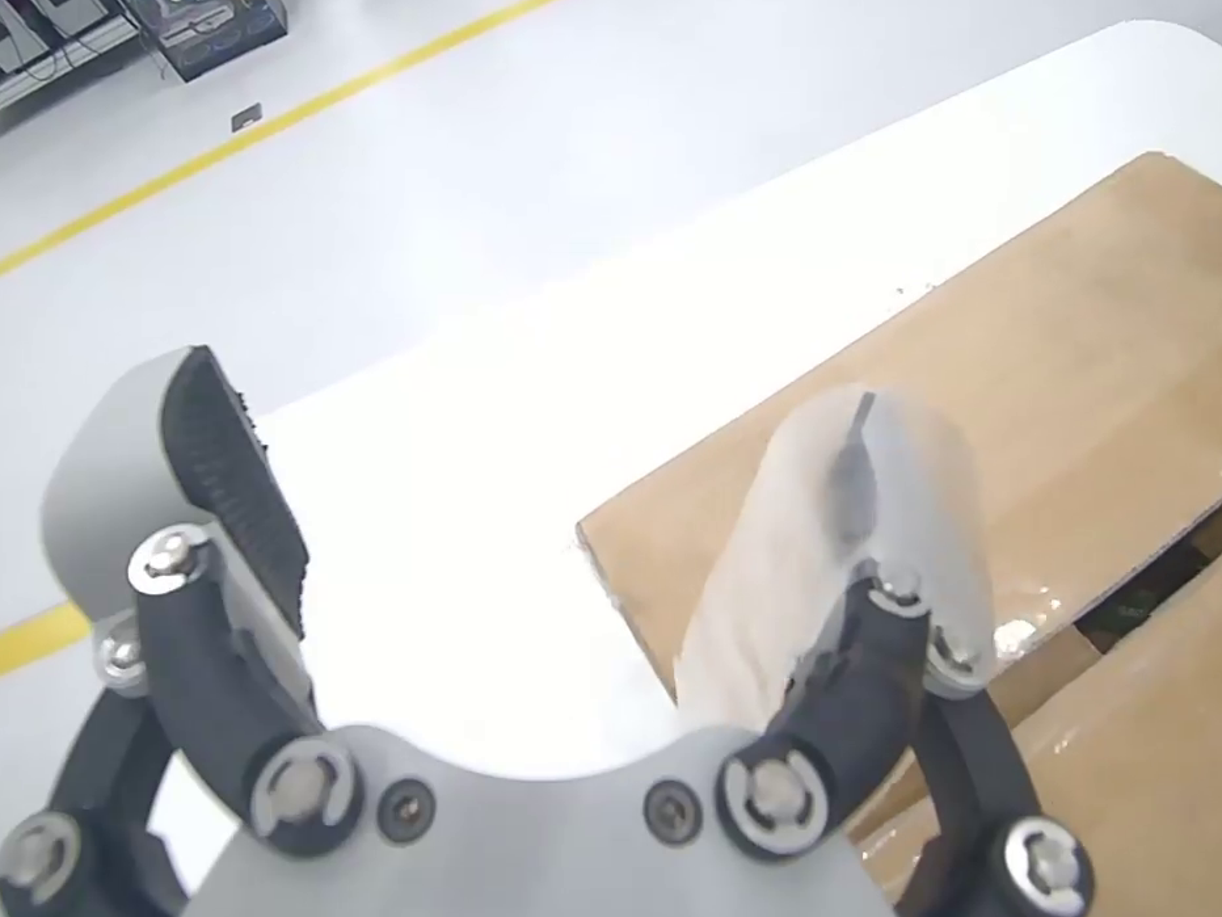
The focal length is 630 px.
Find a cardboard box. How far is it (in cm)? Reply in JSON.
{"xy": [1107, 408], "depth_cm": 20.5}
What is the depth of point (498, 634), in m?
0.392
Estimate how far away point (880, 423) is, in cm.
10.9
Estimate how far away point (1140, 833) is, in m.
0.150
